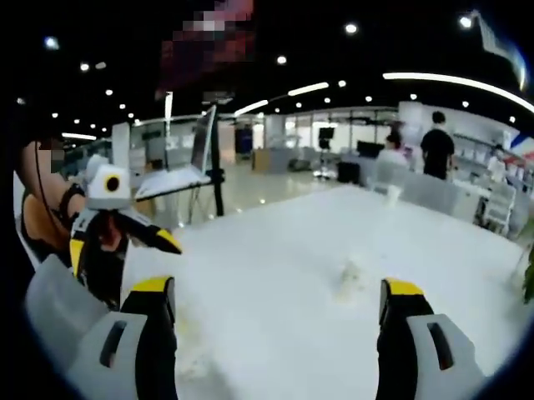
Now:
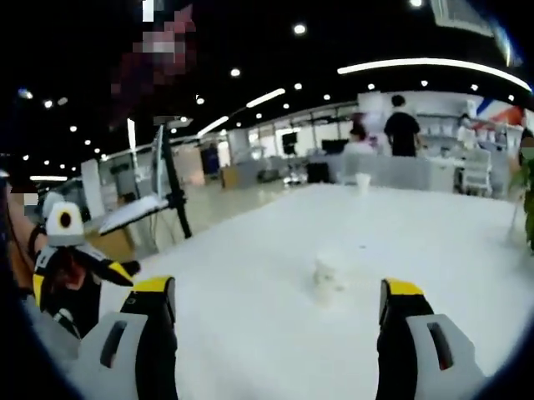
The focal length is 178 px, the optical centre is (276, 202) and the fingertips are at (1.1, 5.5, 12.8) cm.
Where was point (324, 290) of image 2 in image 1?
[346, 290]
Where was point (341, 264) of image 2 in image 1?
[365, 269]
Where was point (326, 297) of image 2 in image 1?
[345, 297]
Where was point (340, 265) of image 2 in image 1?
[364, 269]
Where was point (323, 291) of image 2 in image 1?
[345, 291]
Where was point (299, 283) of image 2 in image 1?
[321, 281]
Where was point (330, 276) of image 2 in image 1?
[356, 278]
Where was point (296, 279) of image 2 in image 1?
[321, 276]
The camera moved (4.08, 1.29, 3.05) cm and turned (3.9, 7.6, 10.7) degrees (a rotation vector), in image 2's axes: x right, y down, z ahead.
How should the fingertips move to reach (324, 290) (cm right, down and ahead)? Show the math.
In image 1: (346, 290)
Lens distortion: too large to triangulate
Estimated depth ≈ 23.7 cm
Right of the camera ≈ 7.3 cm
Down from the camera ≈ 13.2 cm
From the fingertips = (right, down, depth) - fingertips = (7.3, 13.2, 23.7) - (1.1, 5.5, 12.8) = (6.2, 7.7, 10.9) cm
Would the fingertips close on that exact spot? no
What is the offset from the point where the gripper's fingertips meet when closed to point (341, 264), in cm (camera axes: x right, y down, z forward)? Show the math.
In image 1: (365, 269)
Lens distortion: too large to triangulate
Estimated depth ≈ 23.4 cm
Right of the camera ≈ 9.5 cm
Down from the camera ≈ 9.0 cm
From the fingertips = (right, down, depth) - fingertips = (9.5, 9.0, 23.4) - (1.1, 5.5, 12.8) = (8.4, 3.5, 10.6) cm
Would the fingertips close on that exact spot? no
